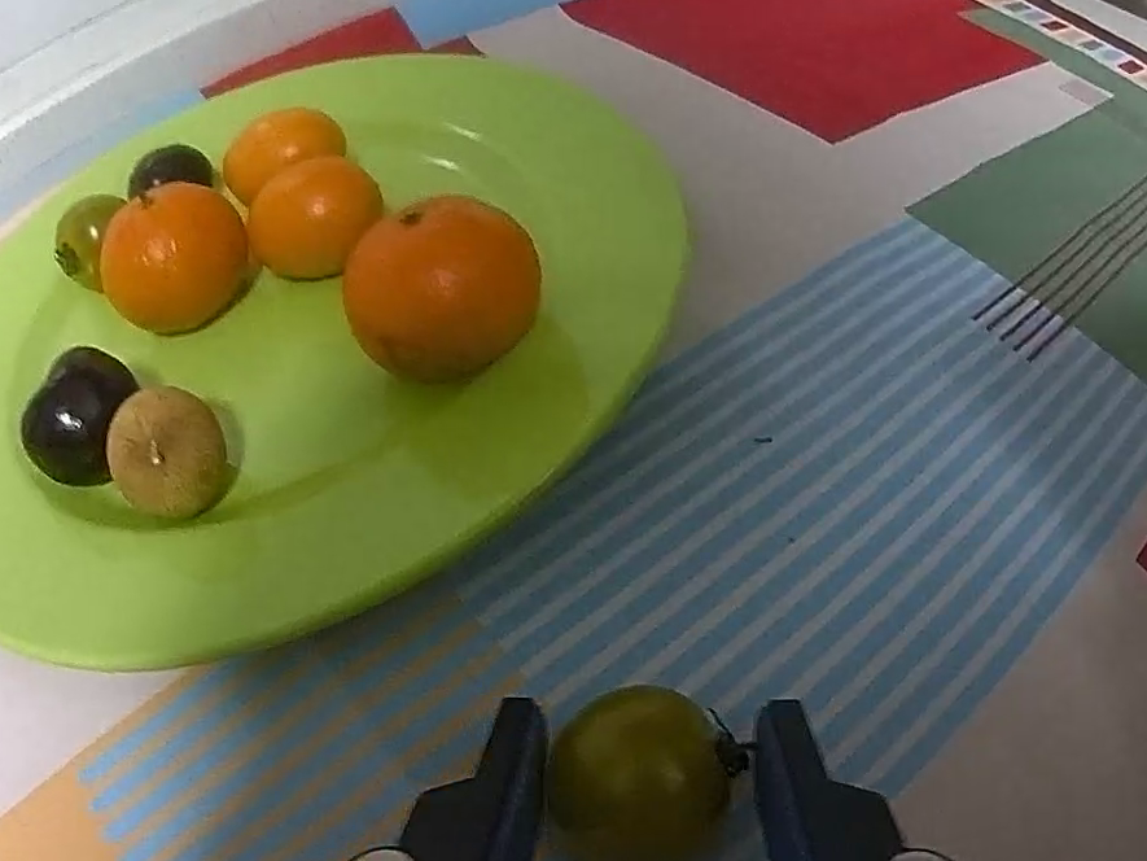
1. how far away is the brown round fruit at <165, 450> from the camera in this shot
132 mm
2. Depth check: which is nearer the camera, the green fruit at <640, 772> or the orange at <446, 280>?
The green fruit
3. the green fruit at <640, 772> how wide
27 mm
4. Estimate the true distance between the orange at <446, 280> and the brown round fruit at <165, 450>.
64 mm
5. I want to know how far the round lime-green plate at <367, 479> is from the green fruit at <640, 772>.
79 mm
